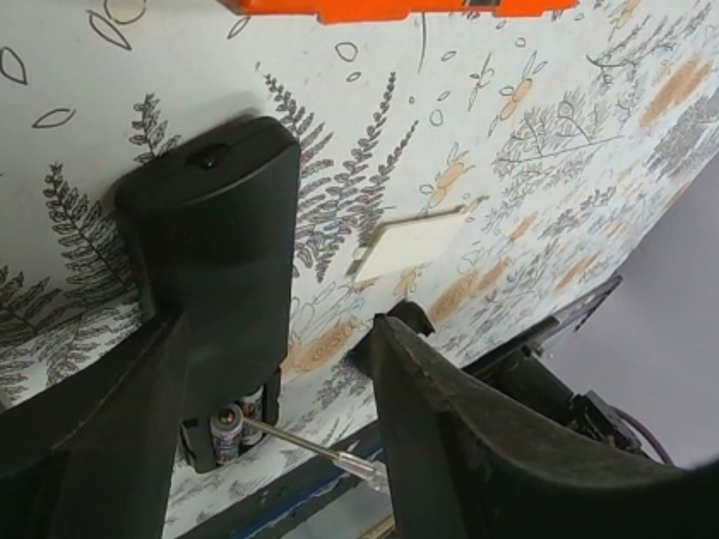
What depth would a depth sensor at the camera report for the spot at (372, 264) in m? Digits only.
Answer: 0.233
What is the direct line distance between the spot at (550, 16) and the spot at (584, 211) in m? Digits only.
Answer: 0.255
From the camera, how far is the spot at (524, 180) in m? Digits only.
Answer: 0.302
What depth does the camera see the spot at (550, 16) at in m? Digits only.
Answer: 0.206
I'm trying to tell which is farther from the camera, the spot at (410, 204) or the spot at (577, 231).
Answer: spot at (577, 231)
Where along the depth axis is the spot at (100, 392), counting from the camera in m? Digits only.
Answer: 0.093
